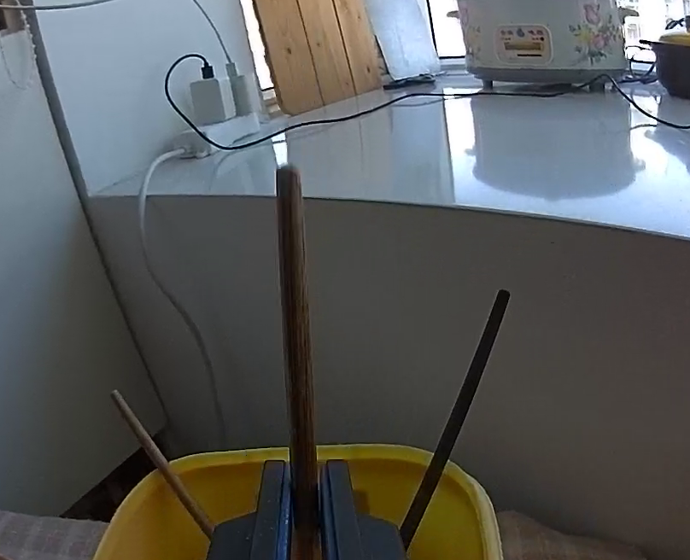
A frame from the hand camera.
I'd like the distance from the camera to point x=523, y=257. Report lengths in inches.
10.5
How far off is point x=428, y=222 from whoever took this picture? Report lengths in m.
0.292
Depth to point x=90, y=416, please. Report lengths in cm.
52.7
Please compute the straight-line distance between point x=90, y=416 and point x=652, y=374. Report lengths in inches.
21.3
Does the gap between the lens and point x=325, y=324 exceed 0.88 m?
No.
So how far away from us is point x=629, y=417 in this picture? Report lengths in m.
0.260
